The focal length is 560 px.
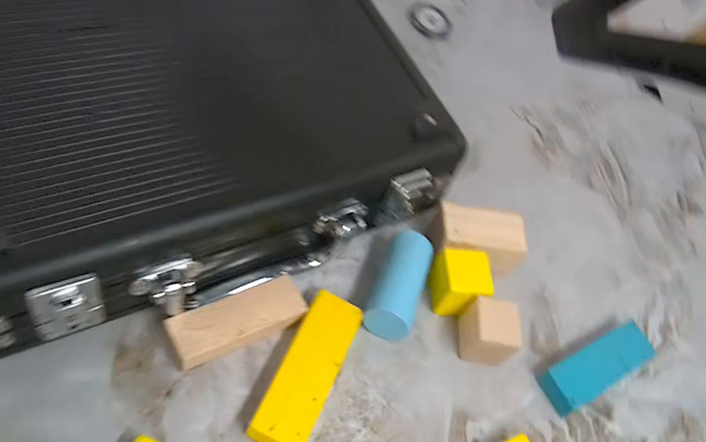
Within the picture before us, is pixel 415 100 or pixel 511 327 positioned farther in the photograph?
pixel 415 100

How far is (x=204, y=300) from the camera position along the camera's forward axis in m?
0.301

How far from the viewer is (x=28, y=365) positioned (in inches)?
10.91

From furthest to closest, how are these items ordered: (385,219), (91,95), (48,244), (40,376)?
(385,219) → (91,95) → (40,376) → (48,244)

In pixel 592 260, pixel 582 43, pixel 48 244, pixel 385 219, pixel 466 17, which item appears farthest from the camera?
pixel 466 17

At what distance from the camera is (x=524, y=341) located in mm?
360

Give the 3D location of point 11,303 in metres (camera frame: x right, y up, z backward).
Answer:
(-0.139, -0.033, -0.234)

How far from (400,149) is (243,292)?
0.119m

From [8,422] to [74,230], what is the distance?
9.2 centimetres

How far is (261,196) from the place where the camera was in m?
0.293

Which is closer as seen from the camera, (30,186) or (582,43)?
(582,43)

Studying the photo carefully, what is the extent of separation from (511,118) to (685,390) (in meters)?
0.241

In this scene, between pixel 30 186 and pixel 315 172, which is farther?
pixel 315 172

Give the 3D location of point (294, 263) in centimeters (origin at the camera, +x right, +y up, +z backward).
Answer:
(-3.3, -2.6, -33.0)

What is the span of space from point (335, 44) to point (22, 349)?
24.0 cm

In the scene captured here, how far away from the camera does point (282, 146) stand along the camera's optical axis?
31.6 cm

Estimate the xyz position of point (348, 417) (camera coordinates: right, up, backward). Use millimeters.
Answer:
(-2, -103, -300)

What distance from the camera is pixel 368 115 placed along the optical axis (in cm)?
34.8

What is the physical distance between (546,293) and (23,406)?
12.62 inches

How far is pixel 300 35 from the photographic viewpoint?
1.218ft

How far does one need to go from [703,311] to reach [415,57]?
29.8 cm

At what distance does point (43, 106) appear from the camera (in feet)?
0.952

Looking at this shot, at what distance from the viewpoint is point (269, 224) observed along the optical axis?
0.294 metres
